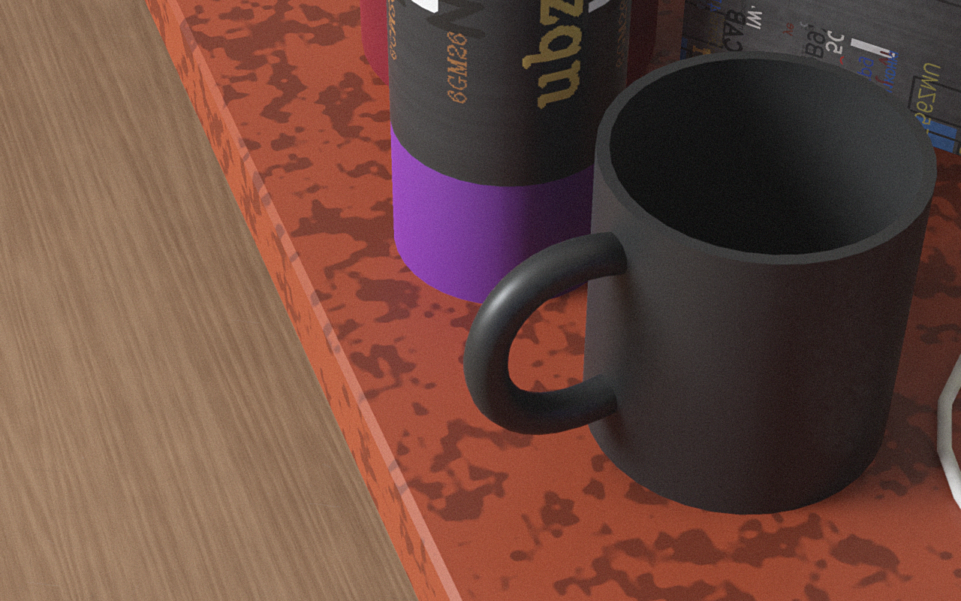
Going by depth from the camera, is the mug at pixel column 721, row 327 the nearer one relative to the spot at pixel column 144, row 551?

yes

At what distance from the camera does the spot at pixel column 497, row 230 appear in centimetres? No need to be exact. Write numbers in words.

fifty-one centimetres

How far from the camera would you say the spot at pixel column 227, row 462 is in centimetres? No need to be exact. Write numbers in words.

one hundred forty-five centimetres

